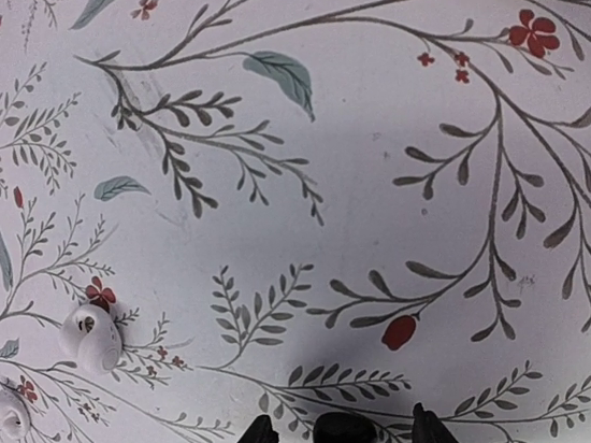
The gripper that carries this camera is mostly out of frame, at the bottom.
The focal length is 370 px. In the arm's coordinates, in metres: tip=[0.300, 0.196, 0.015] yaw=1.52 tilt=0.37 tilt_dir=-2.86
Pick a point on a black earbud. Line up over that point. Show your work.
Black earbud: pixel (339, 439)
Spot straight below the gripper: (347, 416)
Error right in the image: about -0.002 m
Error up in the image: about -0.006 m
Image right, in the arm's axes = (cos(yaw), sin(yaw)) = (cos(1.52), sin(1.52)) = (0.051, 0.999)
Image up, in the arm's axes = (-sin(yaw), cos(yaw)) = (-0.999, 0.051)
Move = error right * image right + error up * image up = -0.002 * (0.051, 0.999) + (-0.006) * (-0.999, 0.051) = (0.006, -0.002) m
Goal = tip + move = (0.300, 0.196) + (0.006, -0.002) = (0.306, 0.194) m
Distance to move = sqrt(0.006^2 + (-0.002)^2) = 0.006 m
Lined up before moving (within 0.02 m)? 0.006 < 0.02, so yes
